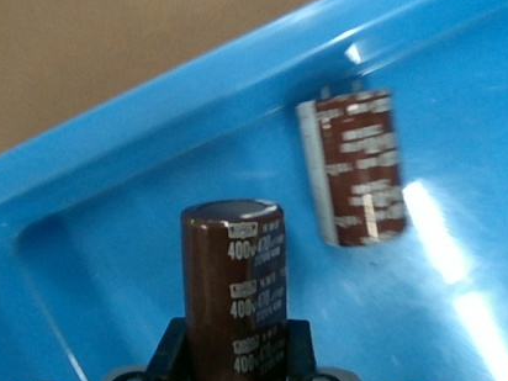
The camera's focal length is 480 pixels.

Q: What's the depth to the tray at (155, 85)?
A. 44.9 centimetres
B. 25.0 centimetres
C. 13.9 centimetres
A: C.
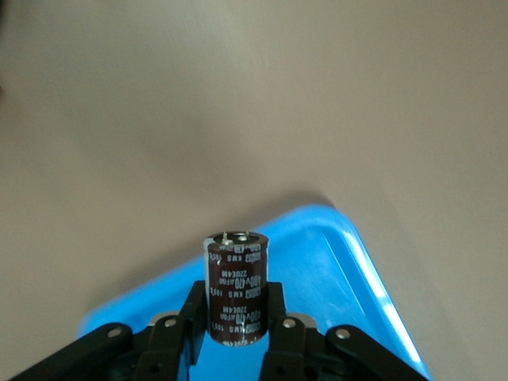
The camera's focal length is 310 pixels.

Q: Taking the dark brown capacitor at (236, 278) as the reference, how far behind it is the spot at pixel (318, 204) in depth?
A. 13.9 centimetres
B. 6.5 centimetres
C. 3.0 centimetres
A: A.
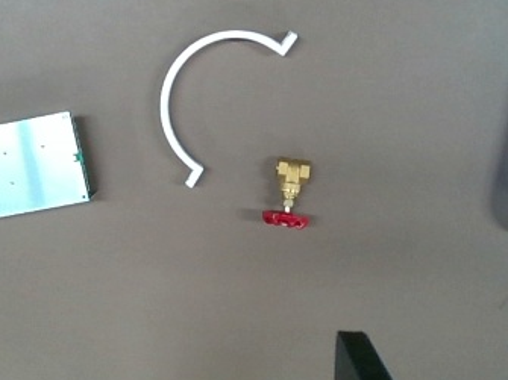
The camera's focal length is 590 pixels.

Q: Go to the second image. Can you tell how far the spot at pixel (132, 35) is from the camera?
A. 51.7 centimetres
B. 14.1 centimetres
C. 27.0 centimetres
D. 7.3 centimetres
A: C.
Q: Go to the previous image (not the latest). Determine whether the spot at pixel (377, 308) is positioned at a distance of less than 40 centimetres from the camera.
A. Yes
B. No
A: A.
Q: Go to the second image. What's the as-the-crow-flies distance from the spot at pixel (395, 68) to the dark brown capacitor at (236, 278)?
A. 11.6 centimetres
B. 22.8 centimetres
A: B.
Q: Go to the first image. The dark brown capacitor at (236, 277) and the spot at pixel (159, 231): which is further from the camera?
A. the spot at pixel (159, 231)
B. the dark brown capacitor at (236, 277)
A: A.
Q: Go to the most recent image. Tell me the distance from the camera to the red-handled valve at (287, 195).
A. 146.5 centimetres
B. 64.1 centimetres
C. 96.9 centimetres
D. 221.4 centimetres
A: B.
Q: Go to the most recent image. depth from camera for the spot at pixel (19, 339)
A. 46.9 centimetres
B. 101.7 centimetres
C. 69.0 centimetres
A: C.
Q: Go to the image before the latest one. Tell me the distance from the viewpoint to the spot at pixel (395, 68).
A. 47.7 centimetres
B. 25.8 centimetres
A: B.
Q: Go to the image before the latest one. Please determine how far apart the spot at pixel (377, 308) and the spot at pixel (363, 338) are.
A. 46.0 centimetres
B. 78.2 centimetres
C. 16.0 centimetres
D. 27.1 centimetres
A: C.
